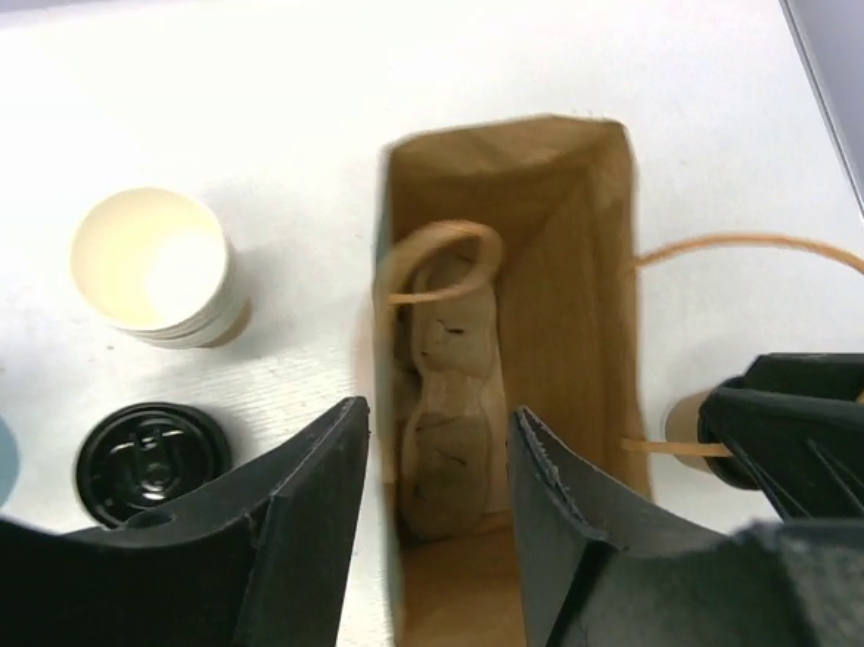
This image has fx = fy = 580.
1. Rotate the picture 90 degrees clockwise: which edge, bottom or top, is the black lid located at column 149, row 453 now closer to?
Top.
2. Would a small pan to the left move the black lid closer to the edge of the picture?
No.
